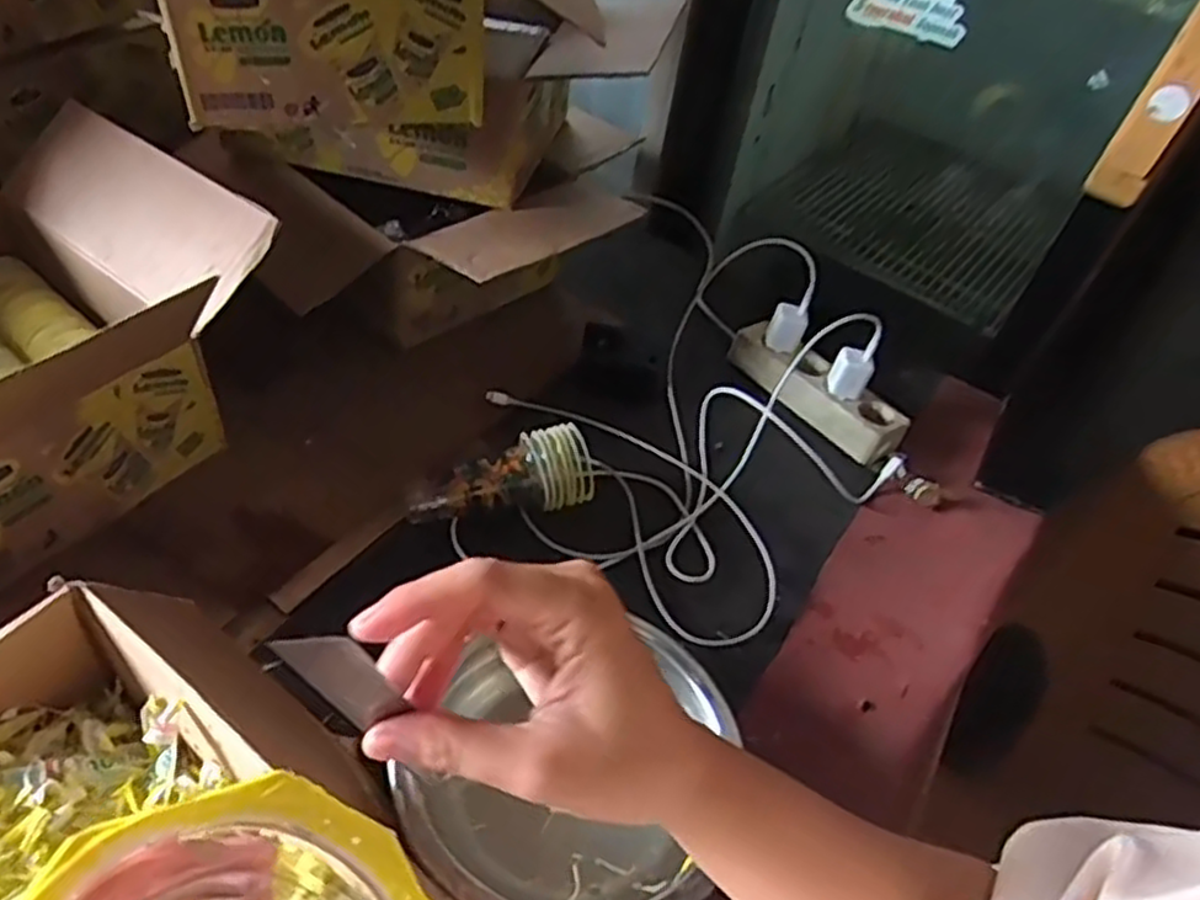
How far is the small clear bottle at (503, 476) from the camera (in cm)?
73.6
